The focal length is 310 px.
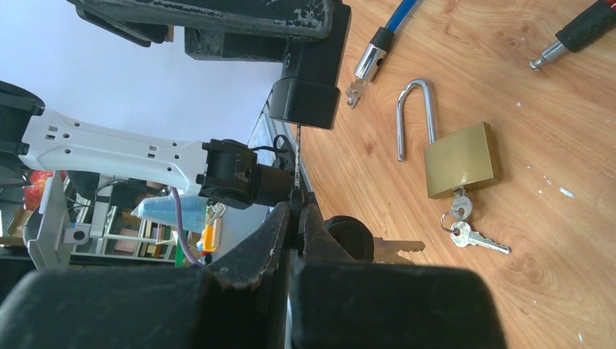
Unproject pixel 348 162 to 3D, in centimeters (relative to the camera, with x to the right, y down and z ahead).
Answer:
(5.5, -1.3, 39.2)

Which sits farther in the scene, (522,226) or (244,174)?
(244,174)

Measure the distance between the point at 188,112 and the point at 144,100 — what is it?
92 millimetres

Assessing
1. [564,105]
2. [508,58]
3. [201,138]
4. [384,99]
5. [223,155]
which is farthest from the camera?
[201,138]

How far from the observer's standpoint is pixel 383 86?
0.361 meters

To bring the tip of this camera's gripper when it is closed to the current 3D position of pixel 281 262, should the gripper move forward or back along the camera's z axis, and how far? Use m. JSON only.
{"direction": "back", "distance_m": 0.061}

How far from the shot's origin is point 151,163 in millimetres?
394

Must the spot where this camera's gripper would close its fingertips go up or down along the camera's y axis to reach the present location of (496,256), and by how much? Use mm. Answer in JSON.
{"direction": "down", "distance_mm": 39}

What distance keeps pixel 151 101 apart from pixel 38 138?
13.72 inches

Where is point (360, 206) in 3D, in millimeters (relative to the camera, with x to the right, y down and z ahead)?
(63, 38, 352)

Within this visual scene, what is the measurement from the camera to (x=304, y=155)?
0.505 m

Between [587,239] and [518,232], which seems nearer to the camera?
[587,239]

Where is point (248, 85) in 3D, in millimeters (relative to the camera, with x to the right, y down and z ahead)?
(-126, -197, 702)

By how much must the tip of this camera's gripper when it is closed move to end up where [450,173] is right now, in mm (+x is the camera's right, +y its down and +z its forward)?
(117, -17, 89)

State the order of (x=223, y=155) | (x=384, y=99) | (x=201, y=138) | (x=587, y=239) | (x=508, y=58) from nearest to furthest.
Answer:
(x=587, y=239) → (x=508, y=58) → (x=384, y=99) → (x=223, y=155) → (x=201, y=138)

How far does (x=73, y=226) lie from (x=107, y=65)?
1.400 ft

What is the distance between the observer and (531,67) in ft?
0.708

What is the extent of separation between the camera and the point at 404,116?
32.1 centimetres

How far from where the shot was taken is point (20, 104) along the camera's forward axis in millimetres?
343

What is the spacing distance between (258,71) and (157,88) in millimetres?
217

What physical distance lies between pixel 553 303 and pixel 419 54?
24.4cm

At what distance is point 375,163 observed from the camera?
345 mm

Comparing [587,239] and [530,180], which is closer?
[587,239]

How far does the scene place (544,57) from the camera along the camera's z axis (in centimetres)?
20.1

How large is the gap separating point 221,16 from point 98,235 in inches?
34.64

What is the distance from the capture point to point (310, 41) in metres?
0.115

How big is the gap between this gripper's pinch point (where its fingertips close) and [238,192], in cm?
29.4
